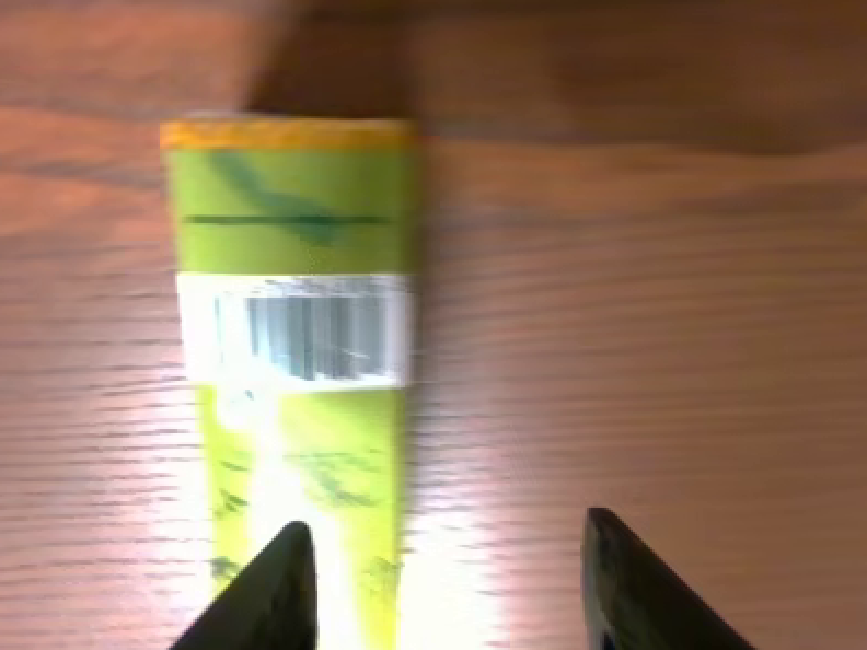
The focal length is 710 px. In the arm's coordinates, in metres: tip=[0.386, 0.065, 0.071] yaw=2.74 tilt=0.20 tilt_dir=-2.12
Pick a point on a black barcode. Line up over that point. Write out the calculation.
Black barcode: pixel (296, 331)
Going straight down, the gripper lands at: (425, 375)
Gap right in the picture ≈ -0.022 m
Gap up in the picture ≈ 0.026 m
Picture right, in the arm's axes = (cos(yaw), sin(yaw)) = (cos(2.74), sin(2.74)) = (-0.920, 0.391)
Picture up, in the arm's axes = (-sin(yaw), cos(yaw)) = (-0.391, -0.920)
Move = gap right × picture right + gap up × picture up = -0.022 × (-0.920, 0.391) + 0.026 × (-0.391, -0.920) = (0.010, -0.033) m
New position = tip + move = (0.386, 0.065) + (0.010, -0.033) = (0.396, 0.032) m
Distance to move = √(0.010² + (-0.033)²) = 0.034 m
Lined up before the move (within 0.02 m)? 0.034 ≥ 0.02, so no
